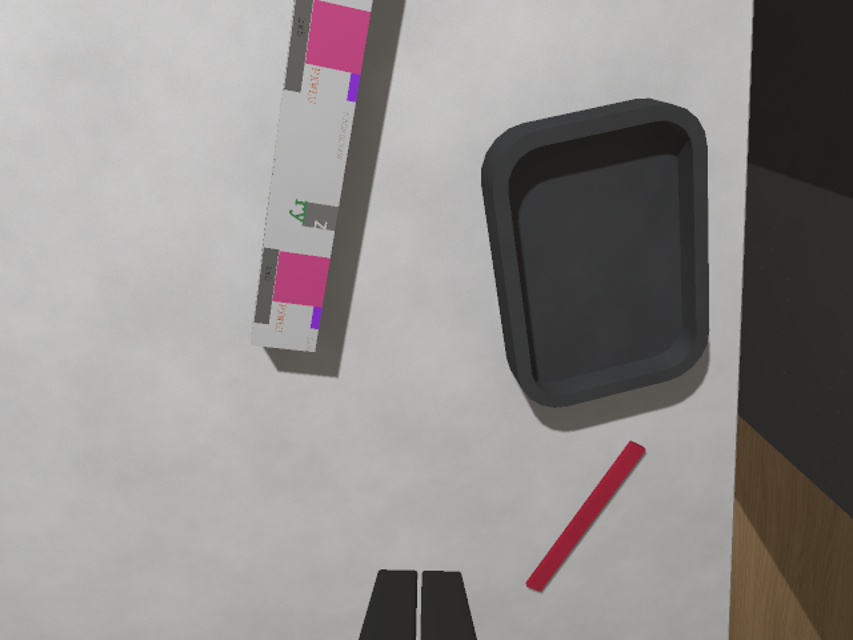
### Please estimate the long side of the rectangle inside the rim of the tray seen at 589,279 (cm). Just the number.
14.5

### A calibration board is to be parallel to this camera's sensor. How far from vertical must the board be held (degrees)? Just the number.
65

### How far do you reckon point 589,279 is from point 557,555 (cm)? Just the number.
20.2

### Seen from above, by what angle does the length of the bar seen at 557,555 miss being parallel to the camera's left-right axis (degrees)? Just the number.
59

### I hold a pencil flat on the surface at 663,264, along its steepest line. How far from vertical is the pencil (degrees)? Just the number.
90

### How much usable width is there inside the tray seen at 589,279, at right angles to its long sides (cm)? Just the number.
9.9

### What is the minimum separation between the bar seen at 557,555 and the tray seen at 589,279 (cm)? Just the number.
5.4

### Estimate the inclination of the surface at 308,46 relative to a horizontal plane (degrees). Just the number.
0

